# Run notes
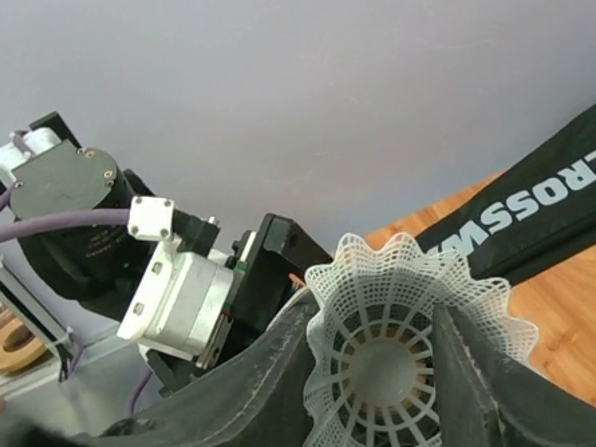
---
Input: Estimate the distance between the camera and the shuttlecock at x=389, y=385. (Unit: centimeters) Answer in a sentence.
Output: It's 14.5 centimetres away.
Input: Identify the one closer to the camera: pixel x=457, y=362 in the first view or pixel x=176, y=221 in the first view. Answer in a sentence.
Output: That's pixel x=457, y=362 in the first view.
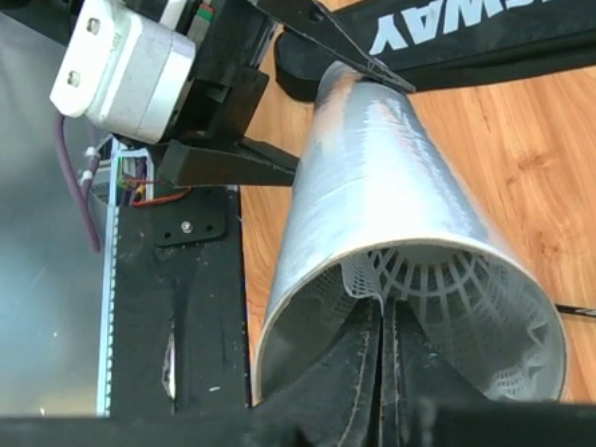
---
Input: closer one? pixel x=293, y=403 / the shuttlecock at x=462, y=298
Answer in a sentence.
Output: The nearer one is pixel x=293, y=403.
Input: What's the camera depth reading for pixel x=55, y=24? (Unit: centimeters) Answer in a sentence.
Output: It's about 30.4 centimetres away.
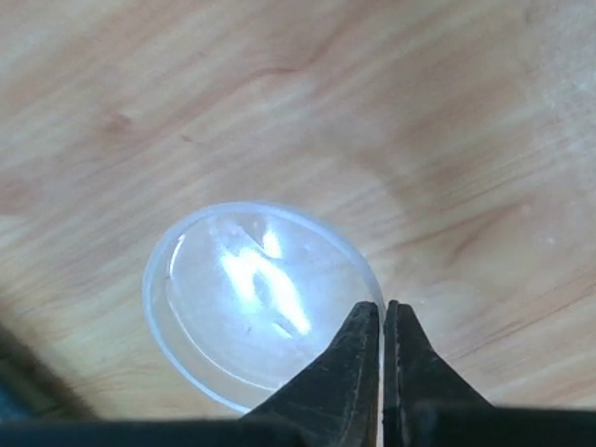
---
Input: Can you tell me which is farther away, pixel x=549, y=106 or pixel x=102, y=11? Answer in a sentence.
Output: Pixel x=102, y=11 sits farther back.
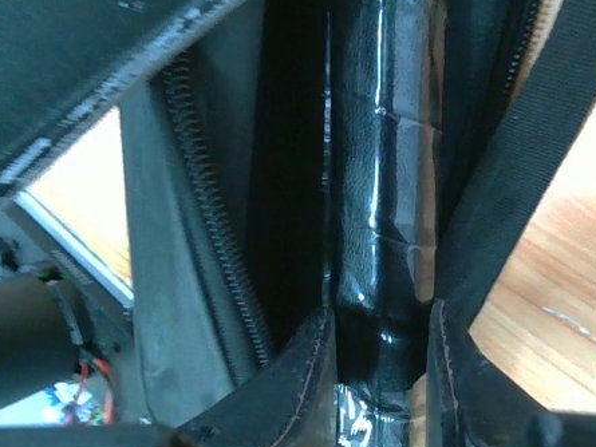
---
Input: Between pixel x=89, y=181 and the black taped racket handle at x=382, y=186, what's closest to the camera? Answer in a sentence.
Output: It looks like the black taped racket handle at x=382, y=186 is nearer.
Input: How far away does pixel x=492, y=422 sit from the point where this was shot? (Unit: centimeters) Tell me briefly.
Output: 7.1 centimetres.
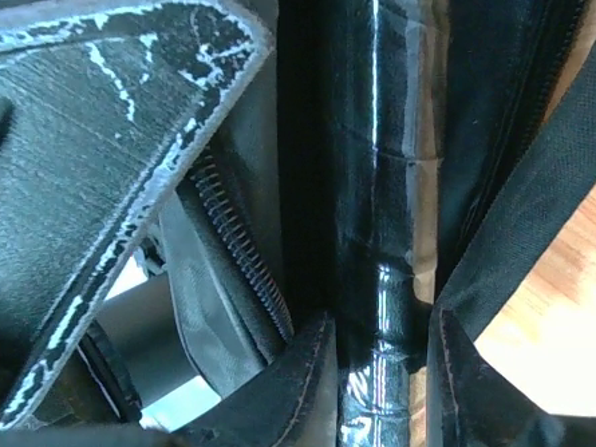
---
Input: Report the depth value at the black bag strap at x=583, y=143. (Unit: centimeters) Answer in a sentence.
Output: The camera is 11.8 centimetres from the black bag strap at x=583, y=143.
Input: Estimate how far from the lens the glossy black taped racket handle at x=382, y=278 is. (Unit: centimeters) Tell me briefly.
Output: Somewhere near 11.9 centimetres.
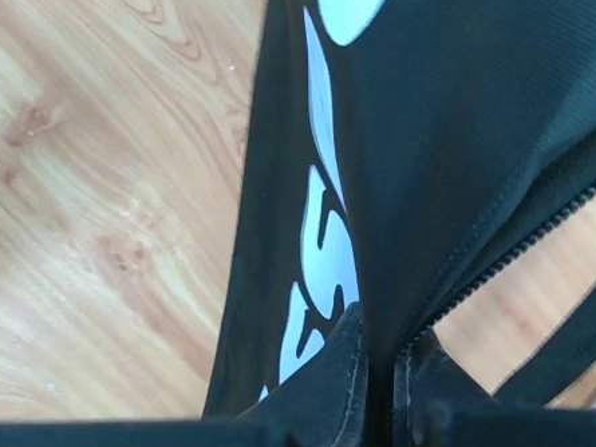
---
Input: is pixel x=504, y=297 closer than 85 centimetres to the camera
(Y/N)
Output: Y
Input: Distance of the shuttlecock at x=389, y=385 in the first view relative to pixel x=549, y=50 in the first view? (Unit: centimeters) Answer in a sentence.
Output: It's about 78.6 centimetres.
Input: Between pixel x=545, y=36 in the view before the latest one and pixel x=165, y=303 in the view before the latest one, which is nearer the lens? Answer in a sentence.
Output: Pixel x=545, y=36 in the view before the latest one is closer.
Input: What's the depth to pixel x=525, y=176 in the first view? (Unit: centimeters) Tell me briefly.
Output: Approximately 76.8 centimetres.
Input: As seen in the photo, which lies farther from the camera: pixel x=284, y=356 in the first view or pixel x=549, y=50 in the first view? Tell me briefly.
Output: Looks like pixel x=549, y=50 in the first view.
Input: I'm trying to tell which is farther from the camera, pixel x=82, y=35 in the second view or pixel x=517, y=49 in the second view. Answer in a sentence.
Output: Pixel x=517, y=49 in the second view is further away.
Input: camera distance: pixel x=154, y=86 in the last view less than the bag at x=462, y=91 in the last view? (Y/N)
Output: N
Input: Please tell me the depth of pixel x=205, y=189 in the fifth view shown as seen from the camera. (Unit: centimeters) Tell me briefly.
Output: About 9.6 centimetres.
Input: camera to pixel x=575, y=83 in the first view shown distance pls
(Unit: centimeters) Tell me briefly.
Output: Around 82.3 centimetres.
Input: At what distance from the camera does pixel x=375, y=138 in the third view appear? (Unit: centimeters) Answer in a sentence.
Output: It's roughly 15.8 centimetres from the lens.
